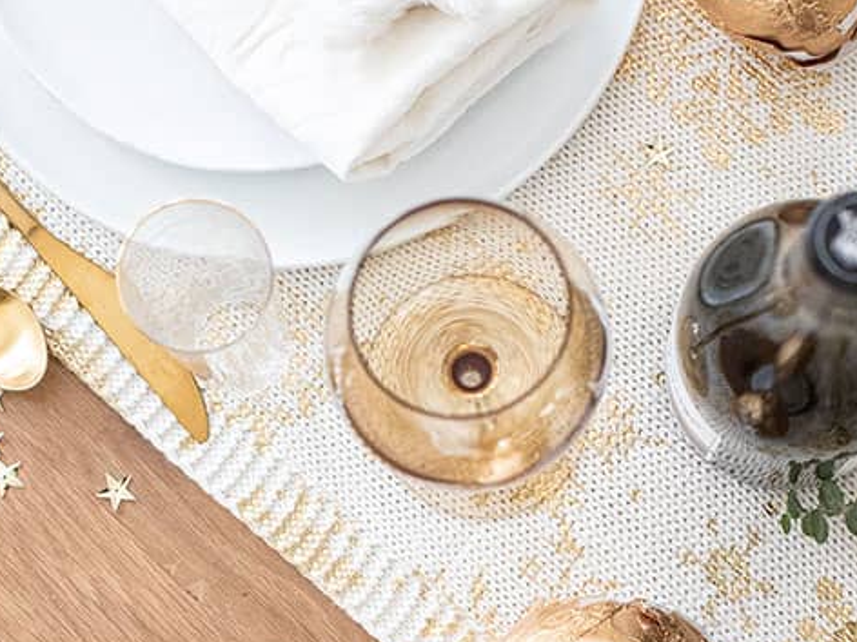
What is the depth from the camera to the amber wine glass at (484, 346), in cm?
78.0
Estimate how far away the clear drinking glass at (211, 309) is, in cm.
91.7
